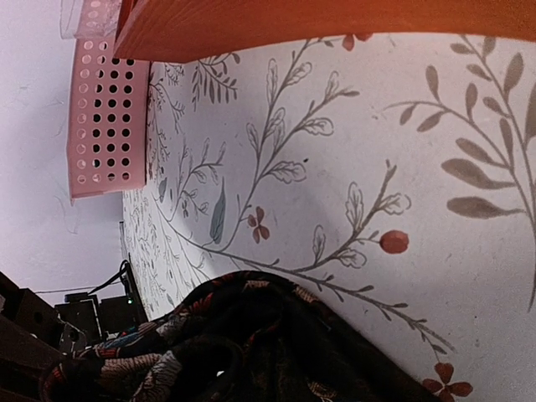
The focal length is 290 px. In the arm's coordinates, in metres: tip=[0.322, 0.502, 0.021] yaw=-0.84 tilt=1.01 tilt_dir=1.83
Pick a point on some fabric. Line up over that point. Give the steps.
Fabric: at (249, 337)
Spot straight below the gripper: (289, 338)
Offset right in the picture ≈ 0.006 m (measured in the arm's xy plane; from this camera angle, the point appears left of the landing spot)
Offset up in the picture ≈ 0.010 m
Picture right, in the arm's axes = (cos(yaw), sin(yaw)) = (cos(-0.84), sin(-0.84)) = (0.667, -0.745)
Picture up, in the arm's axes = (-sin(yaw), cos(yaw)) = (0.745, 0.667)
Move = offset right × picture right + offset up × picture up = 0.006 × (0.667, -0.745) + 0.010 × (0.745, 0.667) = (0.011, 0.002) m
New position = tip + move = (0.322, 0.502) + (0.011, 0.002) = (0.333, 0.504) m
Length of the move = √(0.011² + 0.002²) = 0.011 m
Lined up to begin with (within 0.02 m)? 0.011 < 0.02, so yes
